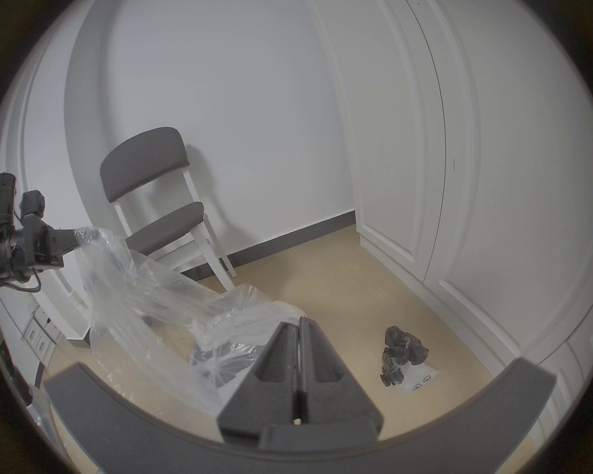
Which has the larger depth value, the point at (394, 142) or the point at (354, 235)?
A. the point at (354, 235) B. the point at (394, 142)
A
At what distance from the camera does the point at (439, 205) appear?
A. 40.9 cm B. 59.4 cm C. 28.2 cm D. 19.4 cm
C
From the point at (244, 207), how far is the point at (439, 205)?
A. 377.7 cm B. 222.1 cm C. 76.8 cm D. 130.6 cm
C
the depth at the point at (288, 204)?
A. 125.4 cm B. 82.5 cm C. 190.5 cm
B
